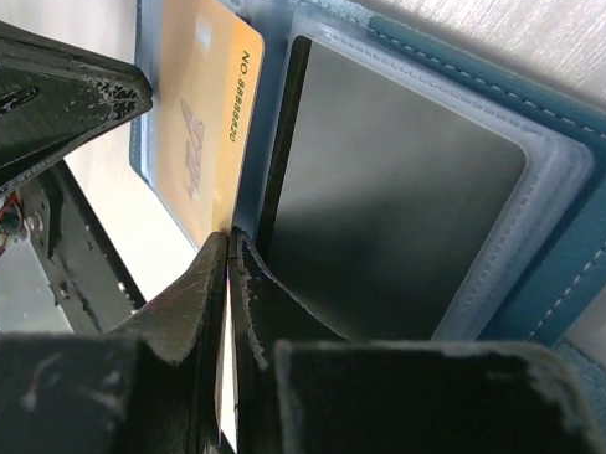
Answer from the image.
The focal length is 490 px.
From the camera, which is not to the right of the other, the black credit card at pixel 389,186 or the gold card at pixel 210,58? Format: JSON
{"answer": "the gold card"}
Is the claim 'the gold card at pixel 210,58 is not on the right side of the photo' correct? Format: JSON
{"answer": "yes"}
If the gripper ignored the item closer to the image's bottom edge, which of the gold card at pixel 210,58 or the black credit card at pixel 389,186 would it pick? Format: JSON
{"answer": "the gold card"}
